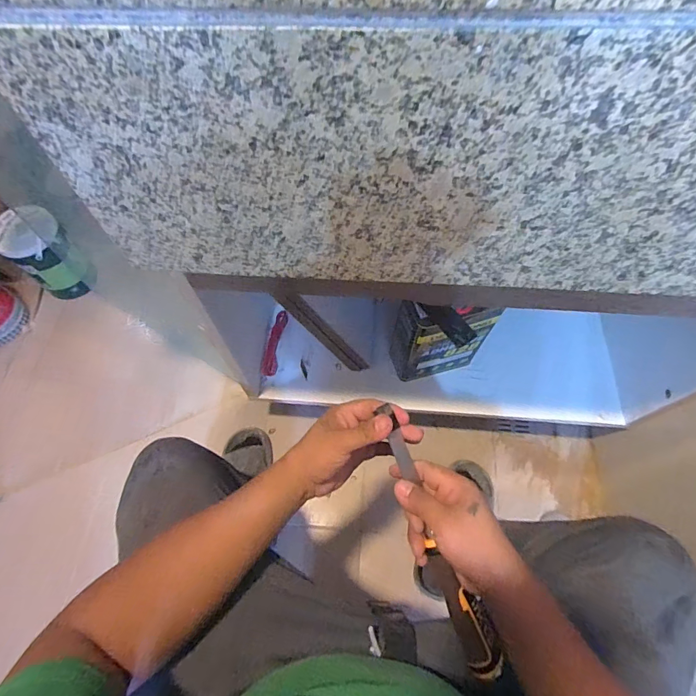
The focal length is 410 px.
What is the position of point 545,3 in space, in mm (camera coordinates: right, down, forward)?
(96, -168, 204)

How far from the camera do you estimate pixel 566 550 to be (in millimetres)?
511

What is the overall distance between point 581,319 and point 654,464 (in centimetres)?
31.2

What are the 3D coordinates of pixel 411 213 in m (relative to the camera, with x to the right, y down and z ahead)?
(0.051, -0.109, 0.337)

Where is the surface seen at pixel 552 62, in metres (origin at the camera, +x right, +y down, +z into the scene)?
(0.112, -0.157, 0.230)

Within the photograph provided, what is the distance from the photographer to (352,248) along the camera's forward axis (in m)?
0.38

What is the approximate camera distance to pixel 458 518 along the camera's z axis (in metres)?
0.38

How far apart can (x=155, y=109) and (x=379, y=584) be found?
3.021 feet

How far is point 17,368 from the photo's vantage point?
46.64 inches

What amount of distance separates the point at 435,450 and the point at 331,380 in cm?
31.6

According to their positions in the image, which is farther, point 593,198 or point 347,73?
point 593,198

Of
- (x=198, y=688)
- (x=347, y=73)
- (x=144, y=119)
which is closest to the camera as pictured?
(x=347, y=73)

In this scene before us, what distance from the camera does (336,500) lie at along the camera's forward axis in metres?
0.95

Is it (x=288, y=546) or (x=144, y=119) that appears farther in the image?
(x=288, y=546)

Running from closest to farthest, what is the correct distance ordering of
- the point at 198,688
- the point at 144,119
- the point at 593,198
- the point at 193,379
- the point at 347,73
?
the point at 347,73 → the point at 144,119 → the point at 593,198 → the point at 198,688 → the point at 193,379

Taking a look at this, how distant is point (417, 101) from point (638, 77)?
120 mm

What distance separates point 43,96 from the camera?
0.27 m

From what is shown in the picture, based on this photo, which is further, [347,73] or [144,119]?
[144,119]

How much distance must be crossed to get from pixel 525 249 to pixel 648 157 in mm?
107

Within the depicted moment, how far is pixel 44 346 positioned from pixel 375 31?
1376 mm

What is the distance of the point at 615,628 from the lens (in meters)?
0.43

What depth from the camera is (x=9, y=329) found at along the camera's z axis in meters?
1.21

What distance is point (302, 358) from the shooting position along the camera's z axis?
927 mm
